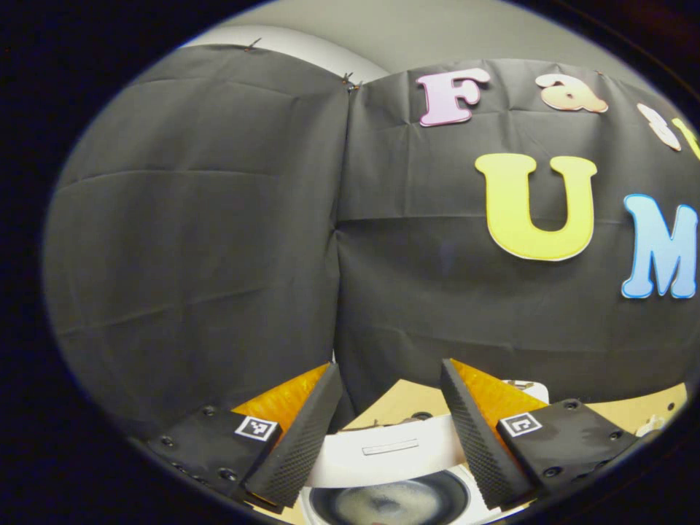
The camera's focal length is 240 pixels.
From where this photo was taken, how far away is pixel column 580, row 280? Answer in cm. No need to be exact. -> around 38 cm
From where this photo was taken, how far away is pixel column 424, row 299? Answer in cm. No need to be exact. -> around 70 cm
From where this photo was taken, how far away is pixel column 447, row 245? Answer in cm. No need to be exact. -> around 64 cm
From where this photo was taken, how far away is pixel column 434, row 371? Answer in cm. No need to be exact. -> around 67 cm
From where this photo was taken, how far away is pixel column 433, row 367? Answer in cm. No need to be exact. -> around 68 cm
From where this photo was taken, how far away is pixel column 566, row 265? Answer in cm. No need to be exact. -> around 41 cm
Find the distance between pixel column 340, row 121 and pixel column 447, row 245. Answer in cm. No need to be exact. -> around 76 cm
